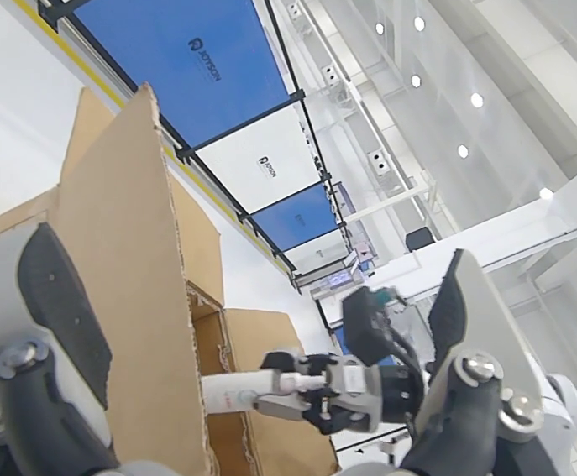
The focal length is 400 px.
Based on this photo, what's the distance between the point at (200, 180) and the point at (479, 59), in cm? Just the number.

660.9

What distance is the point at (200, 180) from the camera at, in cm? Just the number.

355.6

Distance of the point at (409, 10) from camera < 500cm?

no

